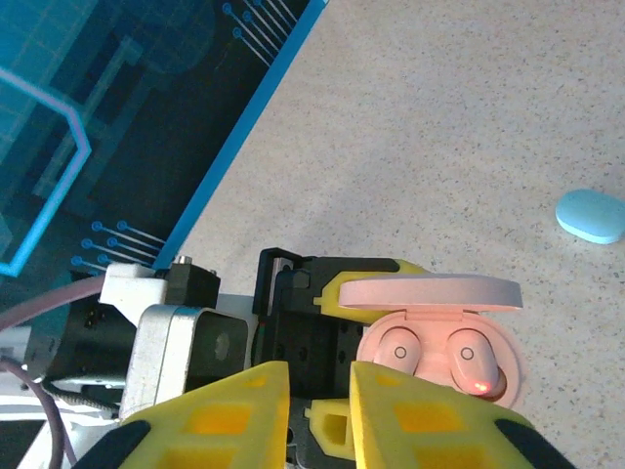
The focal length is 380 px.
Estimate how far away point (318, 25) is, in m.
0.739
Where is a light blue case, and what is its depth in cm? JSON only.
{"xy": [591, 217], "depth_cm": 34.4}
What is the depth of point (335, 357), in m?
0.186
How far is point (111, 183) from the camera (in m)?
0.687
